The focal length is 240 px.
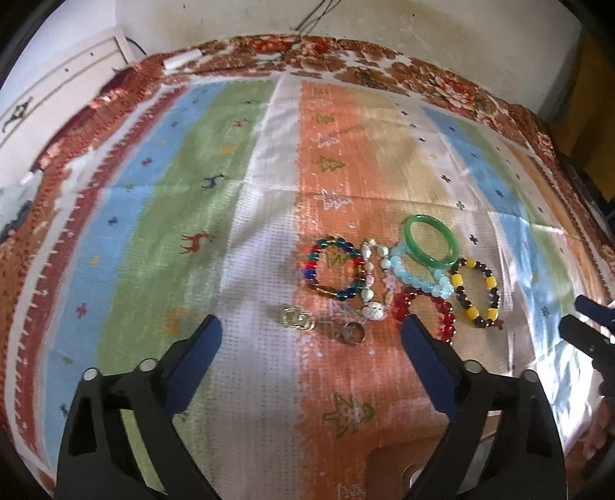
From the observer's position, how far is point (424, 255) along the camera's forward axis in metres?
0.227

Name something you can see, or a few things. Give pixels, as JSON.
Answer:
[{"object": "multicoloured bead bracelet", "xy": [334, 268]}, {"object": "darker ring", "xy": [353, 332]}]

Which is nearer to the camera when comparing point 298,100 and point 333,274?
point 333,274

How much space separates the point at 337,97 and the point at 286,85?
0.126 metres

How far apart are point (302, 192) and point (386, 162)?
0.481 ft

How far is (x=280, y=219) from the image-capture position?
24.1 centimetres

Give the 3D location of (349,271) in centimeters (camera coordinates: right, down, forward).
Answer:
(3.5, 1.6, 22.0)

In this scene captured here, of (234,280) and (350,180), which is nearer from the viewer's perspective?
(234,280)

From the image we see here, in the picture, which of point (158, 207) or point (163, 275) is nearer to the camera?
point (163, 275)

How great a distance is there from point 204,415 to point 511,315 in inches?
13.25

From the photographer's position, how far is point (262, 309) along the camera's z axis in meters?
0.188

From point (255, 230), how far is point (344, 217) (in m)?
0.097

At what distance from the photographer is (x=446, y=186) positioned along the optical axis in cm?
31.0

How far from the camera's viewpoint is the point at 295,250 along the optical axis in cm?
22.4

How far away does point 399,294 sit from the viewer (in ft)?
0.697

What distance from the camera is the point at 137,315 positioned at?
0.166m

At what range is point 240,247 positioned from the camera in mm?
217

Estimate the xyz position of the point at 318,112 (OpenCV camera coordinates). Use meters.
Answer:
(0.012, -0.263, 0.383)
